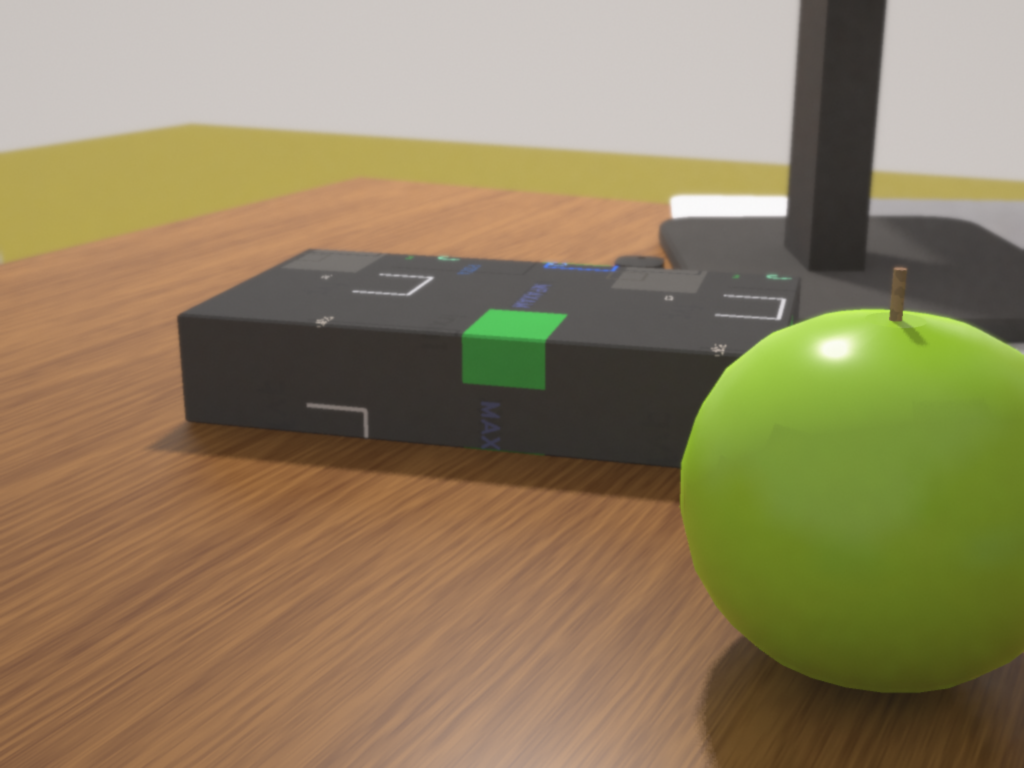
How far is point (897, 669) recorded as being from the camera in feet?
0.78

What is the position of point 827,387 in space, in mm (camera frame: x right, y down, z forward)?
(58, 1, 236)

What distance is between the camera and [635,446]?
37.9 centimetres

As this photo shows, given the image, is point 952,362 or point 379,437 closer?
point 952,362

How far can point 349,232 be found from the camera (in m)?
0.71

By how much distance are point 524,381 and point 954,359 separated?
16.4 cm

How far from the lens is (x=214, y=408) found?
0.41 metres

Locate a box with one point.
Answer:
(476, 351)

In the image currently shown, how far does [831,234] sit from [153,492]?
0.33 m

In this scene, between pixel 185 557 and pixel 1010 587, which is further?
pixel 185 557

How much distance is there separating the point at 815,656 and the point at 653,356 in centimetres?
14.1

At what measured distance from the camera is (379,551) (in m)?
0.33

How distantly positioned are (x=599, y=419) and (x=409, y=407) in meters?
0.06

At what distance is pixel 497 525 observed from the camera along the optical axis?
0.34m

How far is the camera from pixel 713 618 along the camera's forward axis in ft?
0.96

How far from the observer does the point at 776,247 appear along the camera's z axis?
2.054ft

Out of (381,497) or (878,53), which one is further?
(878,53)

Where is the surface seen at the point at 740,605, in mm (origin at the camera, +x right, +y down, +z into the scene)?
(44, 42, 248)
